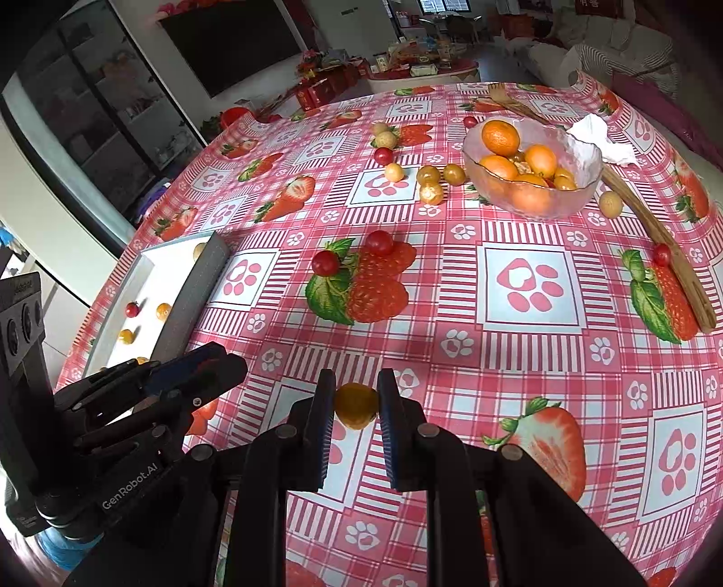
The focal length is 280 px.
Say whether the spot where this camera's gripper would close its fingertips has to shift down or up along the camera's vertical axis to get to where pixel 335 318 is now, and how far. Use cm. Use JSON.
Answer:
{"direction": "up", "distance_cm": 3.0}

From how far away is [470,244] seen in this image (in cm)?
19.2

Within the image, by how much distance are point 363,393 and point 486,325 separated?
0.089 meters

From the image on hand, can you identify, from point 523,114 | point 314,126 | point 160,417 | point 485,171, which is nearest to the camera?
point 160,417

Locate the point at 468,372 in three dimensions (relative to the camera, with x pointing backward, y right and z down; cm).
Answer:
(-14.7, 6.5, 3.7)

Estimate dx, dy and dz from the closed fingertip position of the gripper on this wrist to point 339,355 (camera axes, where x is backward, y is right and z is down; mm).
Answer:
(-53, -11, -6)

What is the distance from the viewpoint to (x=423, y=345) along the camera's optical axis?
0.542 ft

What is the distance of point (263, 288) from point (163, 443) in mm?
176

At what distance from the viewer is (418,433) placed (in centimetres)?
7.9

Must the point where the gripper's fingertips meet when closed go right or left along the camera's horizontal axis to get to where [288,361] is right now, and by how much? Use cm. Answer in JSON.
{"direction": "left", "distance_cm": 4.9}

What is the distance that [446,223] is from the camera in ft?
0.693

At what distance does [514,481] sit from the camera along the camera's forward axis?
54mm

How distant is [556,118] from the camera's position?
25.4cm

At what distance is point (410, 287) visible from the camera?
7.54 inches

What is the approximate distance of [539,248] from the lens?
17.0 centimetres

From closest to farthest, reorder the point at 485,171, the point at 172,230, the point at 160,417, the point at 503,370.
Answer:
the point at 160,417 < the point at 503,370 < the point at 485,171 < the point at 172,230

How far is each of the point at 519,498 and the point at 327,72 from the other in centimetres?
380.2

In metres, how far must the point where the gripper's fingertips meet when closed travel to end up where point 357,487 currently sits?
0.064

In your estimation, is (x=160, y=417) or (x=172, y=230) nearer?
(x=160, y=417)

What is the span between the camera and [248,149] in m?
0.518

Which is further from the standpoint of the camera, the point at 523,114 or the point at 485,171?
the point at 523,114

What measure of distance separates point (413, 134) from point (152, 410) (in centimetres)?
39.4

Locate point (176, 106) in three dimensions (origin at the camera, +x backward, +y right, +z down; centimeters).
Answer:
(-126.5, -126.5, -143.8)

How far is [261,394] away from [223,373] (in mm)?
55

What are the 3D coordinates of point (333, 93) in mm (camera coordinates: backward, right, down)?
(-2506, -241, -2492)

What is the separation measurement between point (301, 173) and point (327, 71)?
3444 millimetres

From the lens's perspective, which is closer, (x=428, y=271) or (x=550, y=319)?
(x=550, y=319)
